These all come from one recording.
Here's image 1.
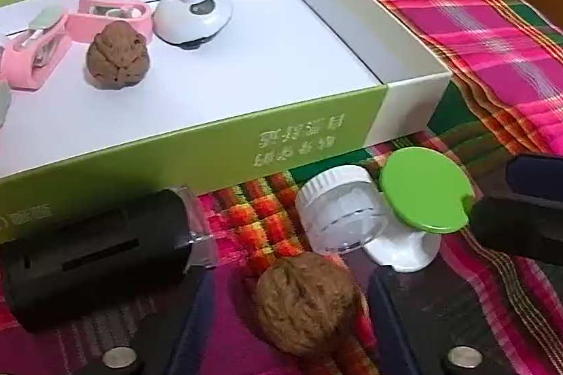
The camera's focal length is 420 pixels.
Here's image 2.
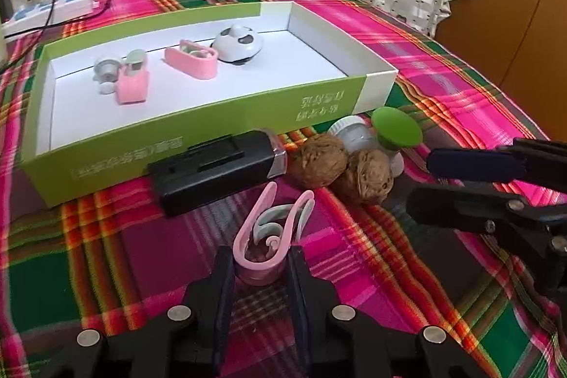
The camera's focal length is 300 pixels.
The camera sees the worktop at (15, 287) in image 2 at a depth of 10 centimeters.
